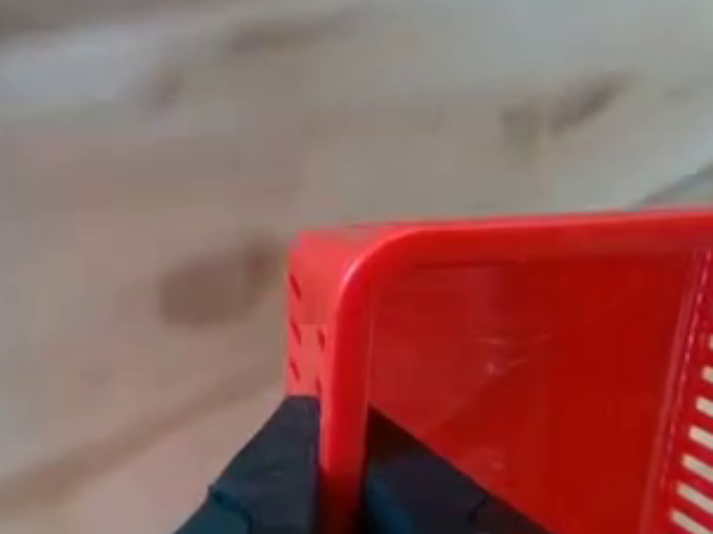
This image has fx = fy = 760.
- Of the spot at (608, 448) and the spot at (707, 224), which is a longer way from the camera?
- the spot at (608, 448)
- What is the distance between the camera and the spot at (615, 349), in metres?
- 0.18 m
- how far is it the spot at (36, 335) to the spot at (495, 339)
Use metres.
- 0.10 m
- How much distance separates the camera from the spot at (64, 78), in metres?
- 0.15 m
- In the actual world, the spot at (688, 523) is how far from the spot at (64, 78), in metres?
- 0.17 m
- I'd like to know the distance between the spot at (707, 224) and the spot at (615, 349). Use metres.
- 0.09 m
